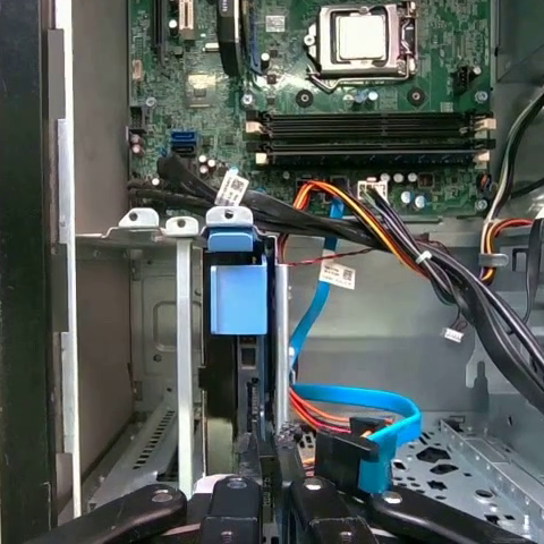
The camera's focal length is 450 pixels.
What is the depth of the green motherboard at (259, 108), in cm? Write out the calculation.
Real span ≈ 24.0 cm
Opposite edges: (132, 108), (489, 108)
Apparent span = 489 - 132 = 357 px
Distance from the camera = focal length × real span / apparent span = 450 × 24.0 / 357 = 30.3 cm
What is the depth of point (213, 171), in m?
0.302
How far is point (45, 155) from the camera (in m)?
0.154
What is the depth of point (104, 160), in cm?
25.5
